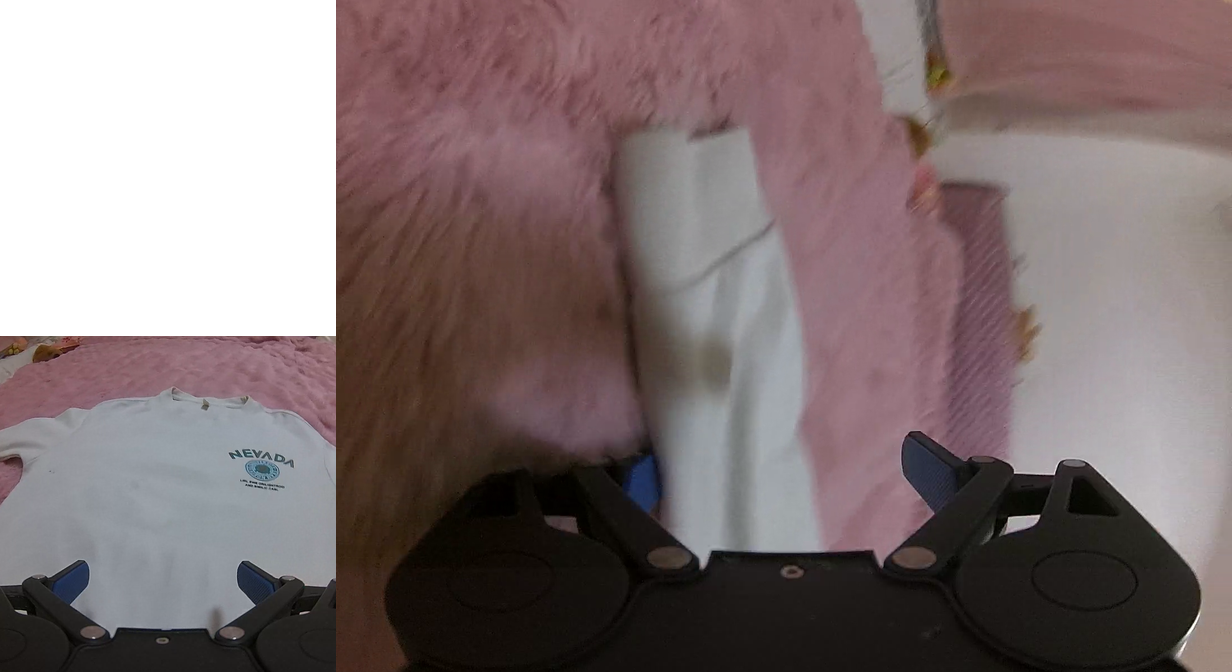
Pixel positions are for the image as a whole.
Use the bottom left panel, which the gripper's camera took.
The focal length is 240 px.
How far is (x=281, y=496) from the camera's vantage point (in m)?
0.259

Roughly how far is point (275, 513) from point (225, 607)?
0.406ft

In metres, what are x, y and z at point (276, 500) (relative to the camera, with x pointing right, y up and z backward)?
(0.127, 0.005, -0.255)

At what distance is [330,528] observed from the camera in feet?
0.703

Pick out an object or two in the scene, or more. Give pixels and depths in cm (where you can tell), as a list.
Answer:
- pink fluffy blanket (193, 359)
- white sweatshirt (161, 482): 29.7 cm

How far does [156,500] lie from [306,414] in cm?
38.6

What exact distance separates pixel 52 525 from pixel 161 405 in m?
0.322

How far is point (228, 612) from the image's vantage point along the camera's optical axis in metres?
0.167

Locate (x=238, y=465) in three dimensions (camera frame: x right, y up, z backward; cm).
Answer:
(9.5, 5.2, -30.7)

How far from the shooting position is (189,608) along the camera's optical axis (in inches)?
6.80

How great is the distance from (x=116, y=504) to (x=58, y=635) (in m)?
0.231

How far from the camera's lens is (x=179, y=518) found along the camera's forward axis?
0.250 m

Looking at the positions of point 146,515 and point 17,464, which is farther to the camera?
point 17,464

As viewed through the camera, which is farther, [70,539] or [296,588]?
[70,539]

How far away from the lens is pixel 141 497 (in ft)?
0.917

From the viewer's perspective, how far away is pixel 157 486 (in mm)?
291

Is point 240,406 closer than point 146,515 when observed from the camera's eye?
No

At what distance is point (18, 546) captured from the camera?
0.806 feet
